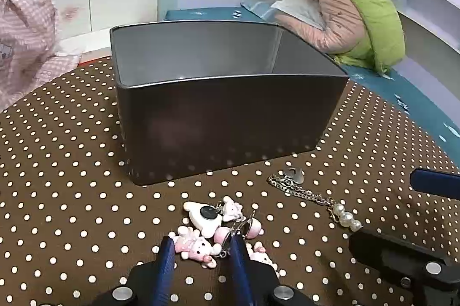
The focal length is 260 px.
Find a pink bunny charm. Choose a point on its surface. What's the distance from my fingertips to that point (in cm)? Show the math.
Where the fingertips would meet: pixel (201, 248), depth ≈ 13.1 cm
Pink bunny charm: pixel (191, 245), depth ≈ 12.8 cm
Forward = object depth − fingertip depth = 12.8 − 13.1 = -0.3 cm
Right of the fingertips ≈ -0.5 cm
Down from the fingertips ≈ -0.2 cm
Straight-line distance = √(forward² + right² + down²) = √((-0.3)² + (-0.5)² + (-0.2)²) = 0.6 cm
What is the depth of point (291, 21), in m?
1.120
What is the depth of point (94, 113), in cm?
19.5
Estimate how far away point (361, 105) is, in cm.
24.9
